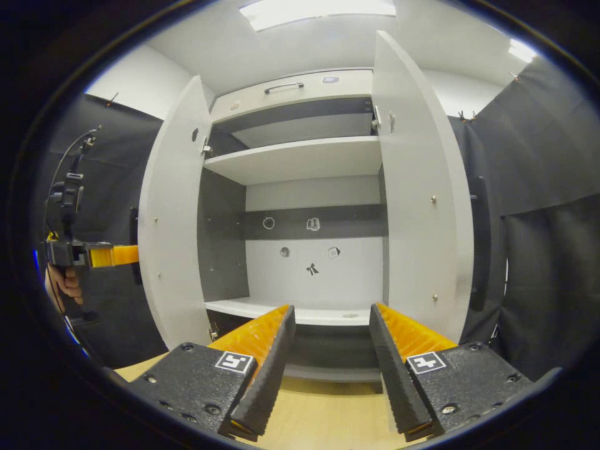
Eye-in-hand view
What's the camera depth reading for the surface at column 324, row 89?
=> ~0.413 metres
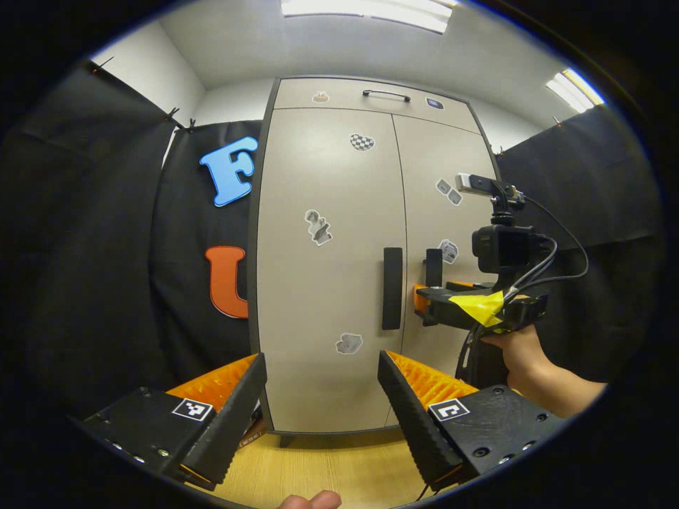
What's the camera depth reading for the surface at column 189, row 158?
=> ~0.690 metres
